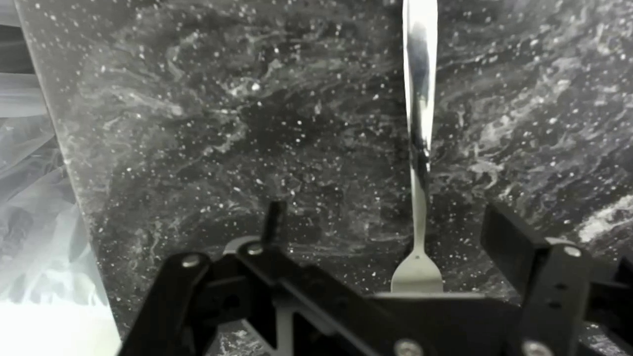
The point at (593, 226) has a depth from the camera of 172 mm.
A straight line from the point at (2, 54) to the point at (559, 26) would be 694 mm long.
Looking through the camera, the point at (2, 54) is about 535 mm away.
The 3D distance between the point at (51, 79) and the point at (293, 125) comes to 108 mm.
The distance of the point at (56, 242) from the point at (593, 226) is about 570 mm.
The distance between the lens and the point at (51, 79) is 159 mm.
